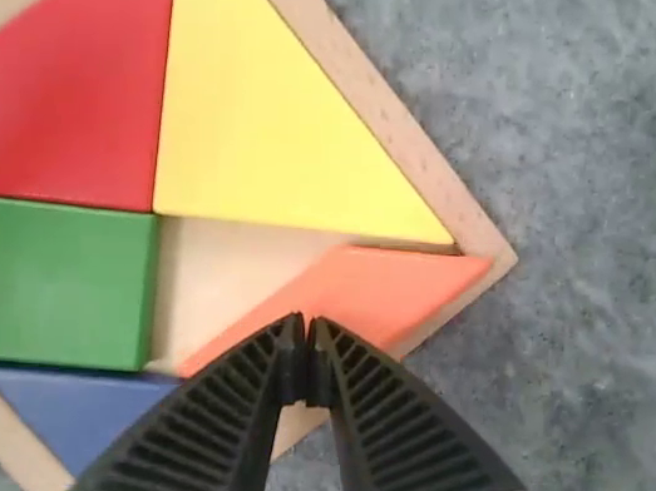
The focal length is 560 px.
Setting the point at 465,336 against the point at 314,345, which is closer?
the point at 314,345

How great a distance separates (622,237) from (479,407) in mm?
56

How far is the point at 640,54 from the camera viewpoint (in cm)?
13.7

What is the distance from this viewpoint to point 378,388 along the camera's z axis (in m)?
0.102

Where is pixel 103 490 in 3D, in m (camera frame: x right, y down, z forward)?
(-0.030, 0.033, 0.079)

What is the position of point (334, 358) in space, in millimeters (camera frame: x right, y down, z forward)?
(1, 22, 110)

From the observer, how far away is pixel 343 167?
12.7 cm

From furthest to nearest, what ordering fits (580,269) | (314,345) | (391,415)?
(580,269), (314,345), (391,415)

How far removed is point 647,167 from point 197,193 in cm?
10.9

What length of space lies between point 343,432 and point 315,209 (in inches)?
1.97

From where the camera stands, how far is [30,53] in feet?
0.403

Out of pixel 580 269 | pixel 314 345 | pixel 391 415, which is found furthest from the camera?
pixel 580 269

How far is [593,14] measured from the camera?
5.35 inches

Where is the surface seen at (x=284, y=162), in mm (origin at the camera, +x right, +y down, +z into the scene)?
(-10, -19, 127)

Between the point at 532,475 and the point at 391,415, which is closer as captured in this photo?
the point at 391,415

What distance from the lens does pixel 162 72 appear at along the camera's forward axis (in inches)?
4.89

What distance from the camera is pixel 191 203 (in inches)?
4.99

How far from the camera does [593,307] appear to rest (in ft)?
0.458

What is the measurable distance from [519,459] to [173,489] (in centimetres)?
9.5

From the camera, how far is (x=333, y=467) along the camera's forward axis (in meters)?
0.141

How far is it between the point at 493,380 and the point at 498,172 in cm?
5.2

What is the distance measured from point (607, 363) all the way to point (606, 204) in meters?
0.040
